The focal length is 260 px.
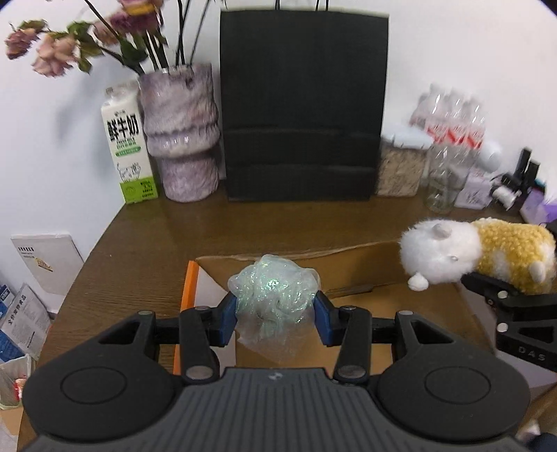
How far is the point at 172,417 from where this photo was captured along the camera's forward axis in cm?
4.1

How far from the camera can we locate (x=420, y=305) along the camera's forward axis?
27.0 cm

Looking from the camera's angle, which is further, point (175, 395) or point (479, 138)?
point (479, 138)

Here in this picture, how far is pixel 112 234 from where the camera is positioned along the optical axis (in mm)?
387

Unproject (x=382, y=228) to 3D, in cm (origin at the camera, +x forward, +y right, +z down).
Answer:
(39.7, 17.2, -0.6)

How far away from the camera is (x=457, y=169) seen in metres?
0.43

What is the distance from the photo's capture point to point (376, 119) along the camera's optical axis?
366 mm

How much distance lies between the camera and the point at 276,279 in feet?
0.47

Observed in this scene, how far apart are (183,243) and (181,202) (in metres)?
0.12

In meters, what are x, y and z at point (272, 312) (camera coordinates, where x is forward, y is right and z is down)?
(0.135, -0.002, 0.042)

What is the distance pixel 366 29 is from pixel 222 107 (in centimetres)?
25.6

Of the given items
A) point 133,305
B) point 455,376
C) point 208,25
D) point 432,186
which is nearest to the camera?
point 455,376

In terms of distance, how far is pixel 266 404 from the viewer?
48 millimetres

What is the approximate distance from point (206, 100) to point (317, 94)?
177 mm

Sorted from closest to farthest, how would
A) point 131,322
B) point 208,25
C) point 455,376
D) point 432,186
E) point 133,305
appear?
point 455,376, point 131,322, point 133,305, point 208,25, point 432,186

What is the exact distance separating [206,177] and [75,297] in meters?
0.30

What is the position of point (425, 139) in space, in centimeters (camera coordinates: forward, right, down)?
(39.3, 27.0, -17.0)

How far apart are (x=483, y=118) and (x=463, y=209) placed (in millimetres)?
240

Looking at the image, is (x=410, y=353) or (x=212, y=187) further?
(x=212, y=187)

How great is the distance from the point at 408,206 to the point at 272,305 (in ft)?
1.35

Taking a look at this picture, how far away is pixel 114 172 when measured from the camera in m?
0.53

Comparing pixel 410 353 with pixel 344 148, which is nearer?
pixel 410 353

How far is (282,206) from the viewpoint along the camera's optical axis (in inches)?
17.62
